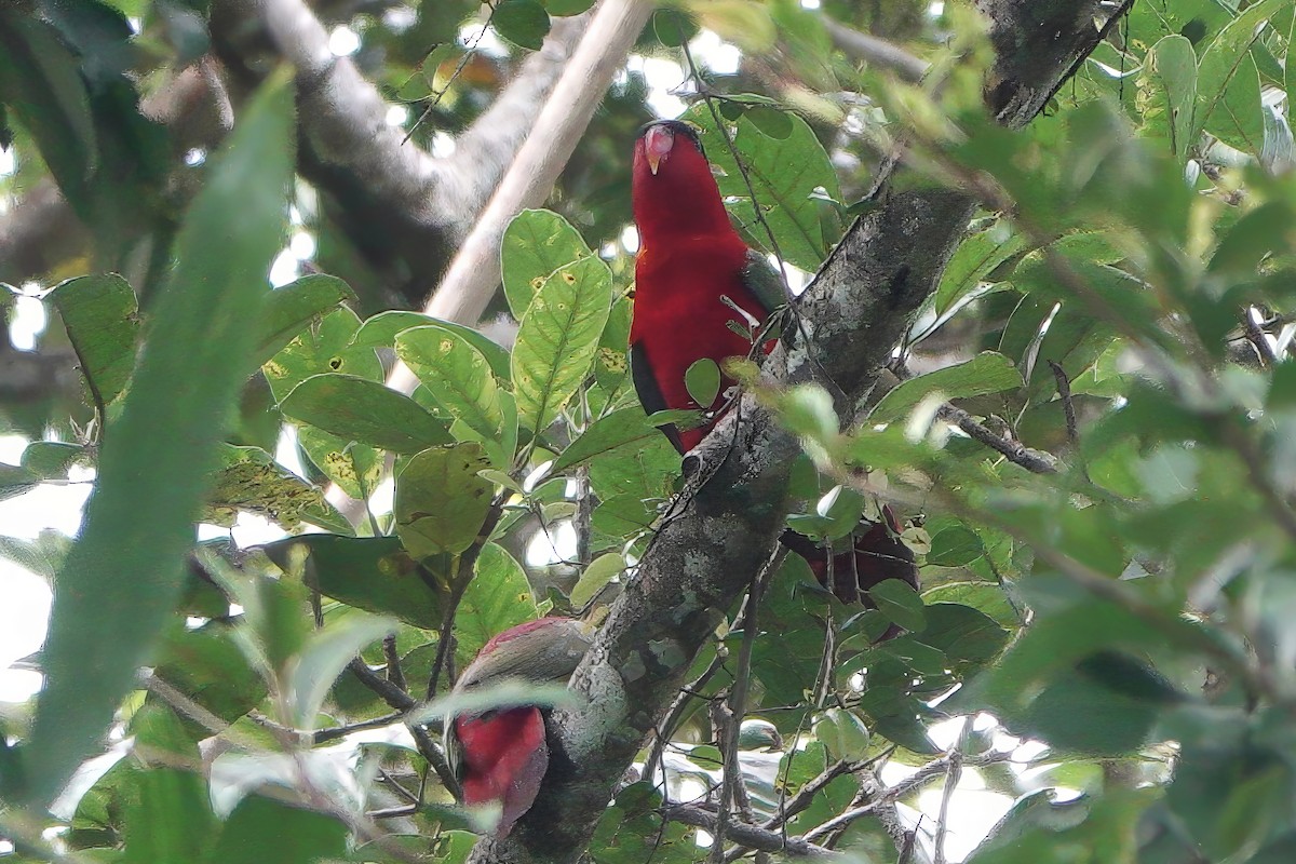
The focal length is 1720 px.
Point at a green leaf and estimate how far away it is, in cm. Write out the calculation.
Location: (166, 441)
Endpoints: (46, 798), (285, 72)
Apparent span = sqrt((285 - 46)^2 + (798 - 72)^2) = 764 px
Actual span ≈ 23.1 cm
Depth = focal length * actual span / apparent span = 1720 * 23.1 / 764 = 52.0 cm
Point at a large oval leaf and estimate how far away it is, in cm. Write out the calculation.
Location: (558, 339)
Endpoints: (526, 427), (592, 255)
Apparent span = sqrt((592 - 526)^2 + (427 - 255)^2) = 184 px
Actual span ≈ 9.7 cm
Depth = focal length * actual span / apparent span = 1720 * 9.7 / 184 = 90.7 cm
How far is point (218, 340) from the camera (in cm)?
51.7
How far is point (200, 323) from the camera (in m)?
0.516
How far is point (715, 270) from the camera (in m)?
1.266
